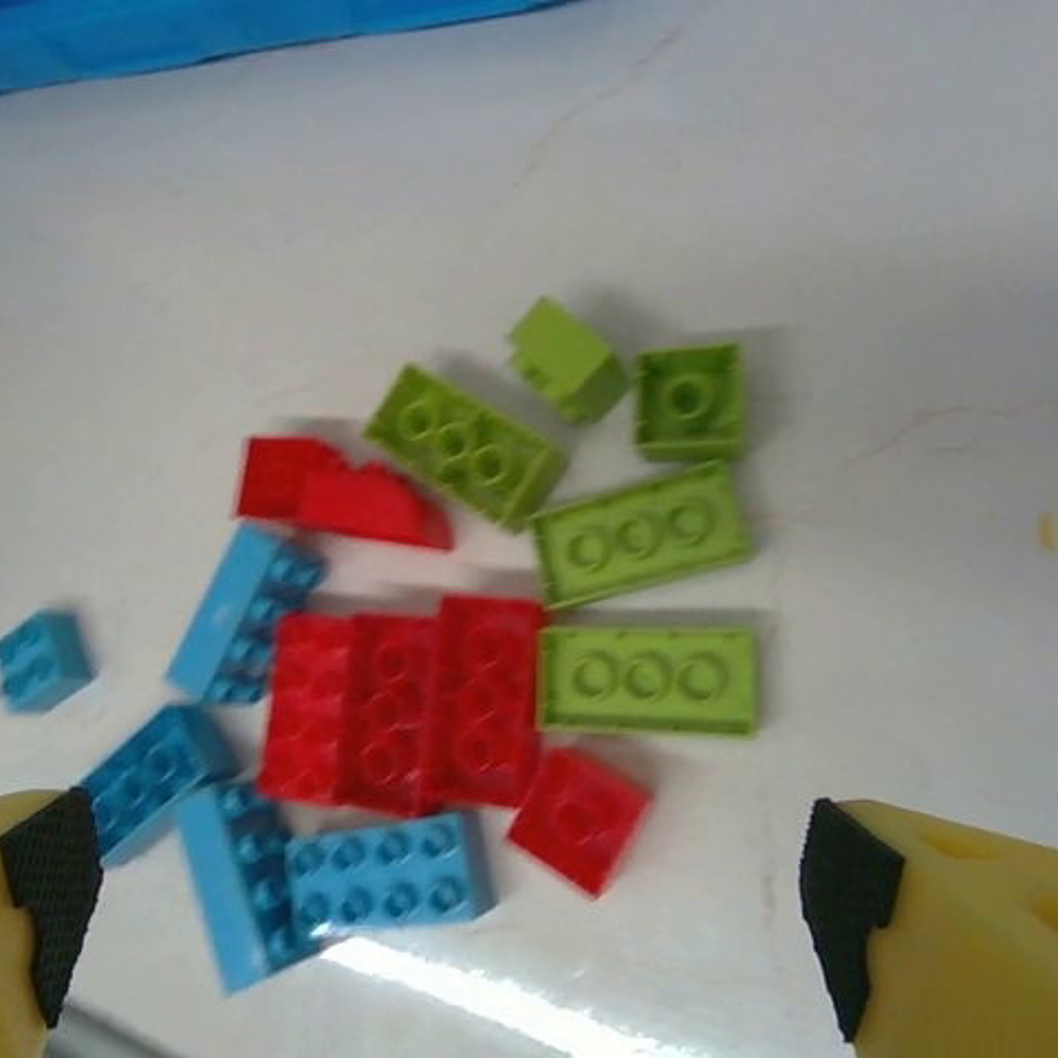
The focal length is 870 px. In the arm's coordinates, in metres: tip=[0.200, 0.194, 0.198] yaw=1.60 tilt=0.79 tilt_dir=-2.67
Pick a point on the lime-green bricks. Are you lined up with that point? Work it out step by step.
Lime-green bricks: at (646, 675)
Going straight down, the gripper lands at: (693, 770)
Gap right in the picture ≈ -0.011 m
Gap up in the picture ≈ 0.028 m
Picture right, in the arm's axes = (cos(yaw), sin(yaw)) = (cos(1.60), sin(1.60)) = (-0.029, 1.000)
Picture up, in the arm's axes = (-sin(yaw), cos(yaw)) = (-1.000, -0.029)
Move = gap right * picture right + gap up * picture up = -0.011 * (-0.029, 1.000) + 0.028 * (-1.000, -0.029) = (-0.028, -0.012) m
Target = tip + move = (0.200, 0.194) + (-0.028, -0.012) = (0.172, 0.182) m
Length of the move = sqrt((-0.028)^2 + (-0.012)^2) = 0.030 m
Lined up (within 0.02 m)? 0.030 >= 0.02, so no
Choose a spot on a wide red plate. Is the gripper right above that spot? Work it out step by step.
Wide red plate: at (400, 706)
Going straight down, the gripper lands at: (693, 770)
Gap right in the picture ≈ -0.089 m
Gap up in the picture ≈ 0.020 m
Picture right, in the arm's axes = (cos(yaw), sin(yaw)) = (cos(1.60), sin(1.60)) = (-0.029, 1.000)
Picture up, in the arm's axes = (-sin(yaw), cos(yaw)) = (-1.000, -0.029)
Move = gap right * picture right + gap up * picture up = -0.089 * (-0.029, 1.000) + 0.020 * (-1.000, -0.029) = (-0.017, -0.090) m
Target = tip + move = (0.200, 0.194) + (-0.017, -0.090) = (0.183, 0.104) m
Length of the move = sqrt((-0.017)^2 + (-0.090)^2) = 0.092 m
Lined up (within 0.02 m)? 0.092 >= 0.02, so no
